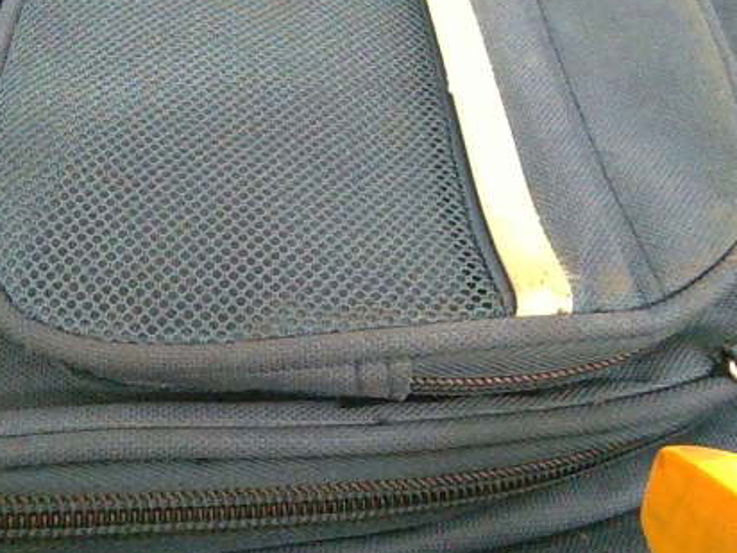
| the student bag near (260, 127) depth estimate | 136 millimeters |
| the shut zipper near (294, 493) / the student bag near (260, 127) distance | 69 millimeters |
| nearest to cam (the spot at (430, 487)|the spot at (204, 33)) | The spot at (430, 487) |
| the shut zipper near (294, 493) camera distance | 118 millimeters |
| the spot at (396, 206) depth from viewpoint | 131 millimeters |
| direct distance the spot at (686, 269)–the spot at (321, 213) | 65 millimeters |
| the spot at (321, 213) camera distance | 127 millimeters |
